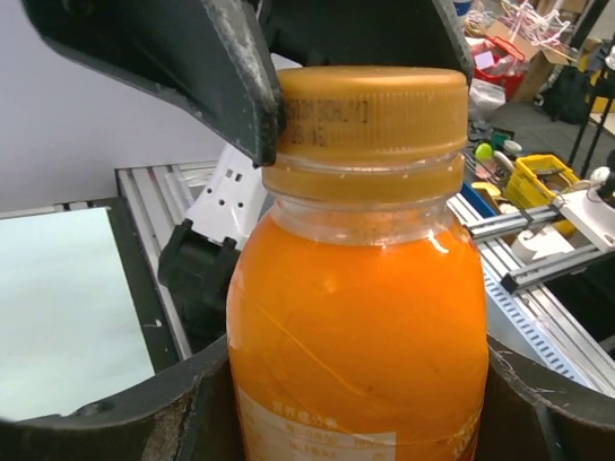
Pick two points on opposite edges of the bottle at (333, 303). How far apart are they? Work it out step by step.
Real size: about 5.7 cm
Endpoints: (227, 303), (485, 303)
Apparent size = 485 - 227 = 258 px
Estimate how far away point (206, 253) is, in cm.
43.5
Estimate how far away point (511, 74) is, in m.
3.295
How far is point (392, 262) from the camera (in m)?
0.084
